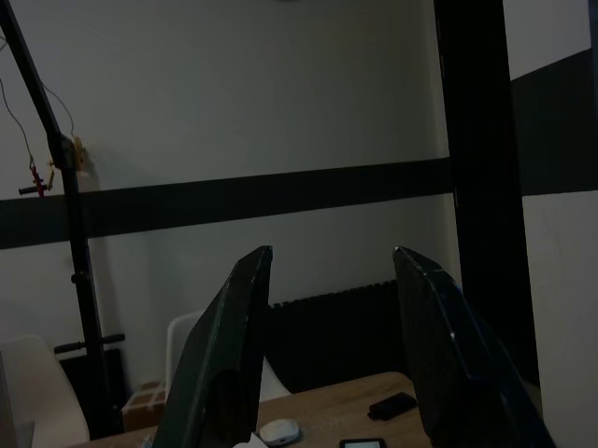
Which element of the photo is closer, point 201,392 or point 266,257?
point 201,392

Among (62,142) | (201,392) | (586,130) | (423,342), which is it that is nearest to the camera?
(201,392)

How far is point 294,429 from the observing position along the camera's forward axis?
607 millimetres

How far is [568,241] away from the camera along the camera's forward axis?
651mm

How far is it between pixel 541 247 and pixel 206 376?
787mm

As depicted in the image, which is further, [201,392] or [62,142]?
[62,142]

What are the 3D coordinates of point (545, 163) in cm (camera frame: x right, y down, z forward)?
(43.6, -10.4, 65.7)

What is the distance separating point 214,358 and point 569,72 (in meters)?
0.742

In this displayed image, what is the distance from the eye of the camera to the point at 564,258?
2.174 ft

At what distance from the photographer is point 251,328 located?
7.4cm

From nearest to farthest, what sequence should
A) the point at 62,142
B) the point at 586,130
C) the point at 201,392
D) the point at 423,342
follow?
the point at 201,392, the point at 423,342, the point at 586,130, the point at 62,142

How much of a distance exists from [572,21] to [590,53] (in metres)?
0.061

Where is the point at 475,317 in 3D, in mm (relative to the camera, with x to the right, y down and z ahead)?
(35, 19, 75)

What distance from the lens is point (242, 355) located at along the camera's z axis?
0.223ft

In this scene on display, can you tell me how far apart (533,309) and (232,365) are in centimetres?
82.5

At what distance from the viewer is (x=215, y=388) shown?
6.4 centimetres

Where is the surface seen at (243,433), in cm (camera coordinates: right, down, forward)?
(-1.1, 4.2, 7.5)

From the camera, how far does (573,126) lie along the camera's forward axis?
0.605 metres

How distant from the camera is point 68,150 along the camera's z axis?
151.7cm

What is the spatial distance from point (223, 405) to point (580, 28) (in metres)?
0.758

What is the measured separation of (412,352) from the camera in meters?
0.097

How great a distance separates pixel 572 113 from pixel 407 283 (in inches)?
26.89

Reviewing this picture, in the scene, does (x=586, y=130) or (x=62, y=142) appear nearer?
(x=586, y=130)
